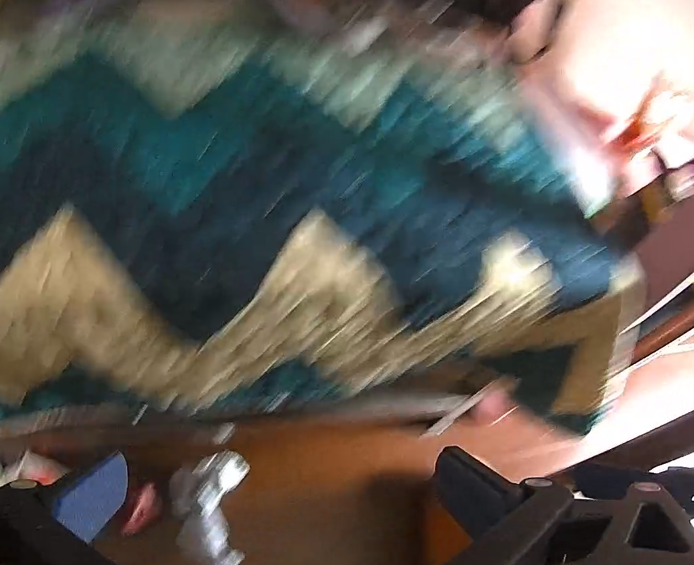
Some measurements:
Operator: Tell me how far into the scene point (41, 239) sits, measured from the camera.
Robot: 23.8 cm.
Operator: Which one's further back, point (300, 347) or point (33, 520)?
Robot: Point (300, 347).
Operator: closest to cam between point (601, 78) and point (51, 254)?
Robot: Point (51, 254).
Operator: Pick the farther one: point (656, 456) or point (317, 167).
Robot: Point (656, 456).
Operator: If you measured straight from point (317, 167) to point (33, 520) with a ruler, what would you get?
Robot: 29.2 cm.
